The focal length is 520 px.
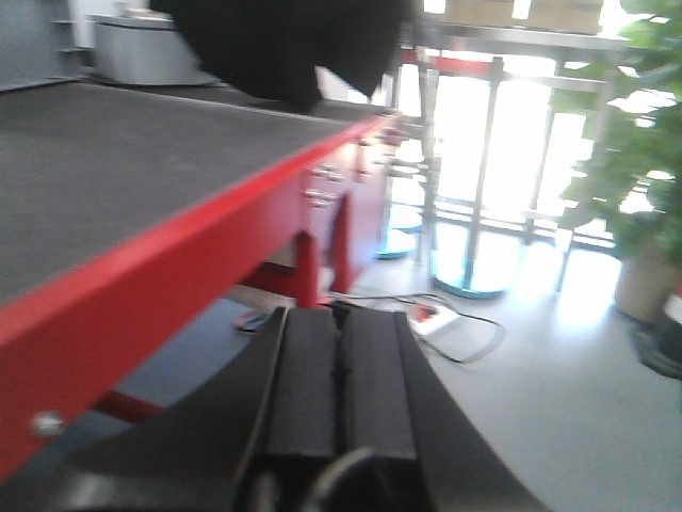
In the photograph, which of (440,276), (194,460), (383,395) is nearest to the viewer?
(194,460)

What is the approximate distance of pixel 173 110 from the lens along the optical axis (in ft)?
3.540

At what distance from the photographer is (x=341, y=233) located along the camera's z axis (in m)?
1.019

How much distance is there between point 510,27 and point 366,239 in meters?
1.161

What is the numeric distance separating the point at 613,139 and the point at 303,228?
1.262m

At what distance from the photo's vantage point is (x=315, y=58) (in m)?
1.129

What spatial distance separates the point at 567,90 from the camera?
5.343 feet

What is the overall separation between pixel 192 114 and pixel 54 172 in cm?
42.2

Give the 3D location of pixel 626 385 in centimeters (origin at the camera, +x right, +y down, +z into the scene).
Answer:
(87.8, 47.0, 156.7)

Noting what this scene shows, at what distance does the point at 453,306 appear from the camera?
6.393 ft

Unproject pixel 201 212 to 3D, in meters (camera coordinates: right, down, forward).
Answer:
(-0.139, -0.016, 0.567)

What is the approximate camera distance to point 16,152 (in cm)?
78.3

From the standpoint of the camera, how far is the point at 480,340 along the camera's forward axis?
68.80 inches

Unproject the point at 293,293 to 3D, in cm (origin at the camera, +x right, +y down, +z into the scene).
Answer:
(-6.2, 11.0, 87.6)

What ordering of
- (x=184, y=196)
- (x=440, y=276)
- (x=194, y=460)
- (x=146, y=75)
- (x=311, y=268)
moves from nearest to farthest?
(x=194, y=460)
(x=184, y=196)
(x=311, y=268)
(x=146, y=75)
(x=440, y=276)

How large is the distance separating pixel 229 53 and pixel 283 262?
50.7 centimetres

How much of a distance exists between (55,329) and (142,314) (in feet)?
0.350

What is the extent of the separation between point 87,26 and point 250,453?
1.455 meters

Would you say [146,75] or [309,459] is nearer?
[309,459]

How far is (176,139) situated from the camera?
79.0cm

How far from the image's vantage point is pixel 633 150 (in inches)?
63.22

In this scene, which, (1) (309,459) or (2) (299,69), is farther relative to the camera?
(2) (299,69)

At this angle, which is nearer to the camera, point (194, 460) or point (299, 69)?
point (194, 460)
